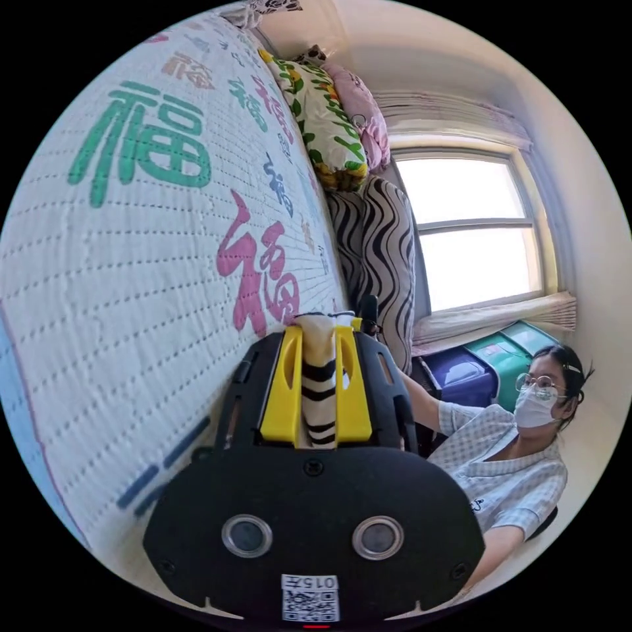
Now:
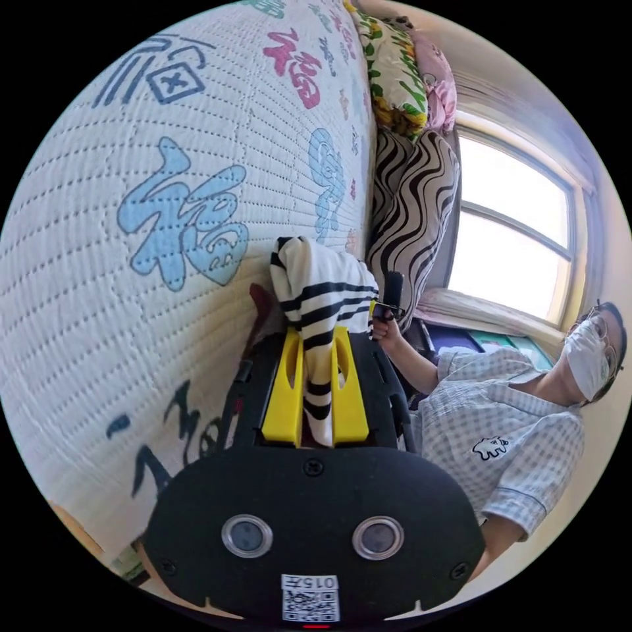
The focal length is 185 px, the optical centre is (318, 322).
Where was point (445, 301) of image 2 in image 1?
[434, 328]
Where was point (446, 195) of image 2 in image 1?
[407, 241]
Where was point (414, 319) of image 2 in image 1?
[413, 360]
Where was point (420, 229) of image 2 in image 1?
[395, 289]
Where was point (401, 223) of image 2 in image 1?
[376, 293]
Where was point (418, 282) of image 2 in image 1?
[407, 334]
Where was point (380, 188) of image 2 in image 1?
[346, 255]
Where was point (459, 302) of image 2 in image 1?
[447, 323]
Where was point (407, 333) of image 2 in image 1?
[412, 377]
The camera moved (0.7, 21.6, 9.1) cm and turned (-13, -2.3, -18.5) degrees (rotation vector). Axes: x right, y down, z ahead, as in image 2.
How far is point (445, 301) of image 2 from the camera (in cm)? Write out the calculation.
In image 1: (434, 328)
Lens distortion: too large to triangulate
Depth by eye ≈ 119.0 cm
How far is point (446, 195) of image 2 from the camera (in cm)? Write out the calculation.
In image 1: (407, 241)
Lens distortion: too large to triangulate
Depth by eye ≈ 72.4 cm
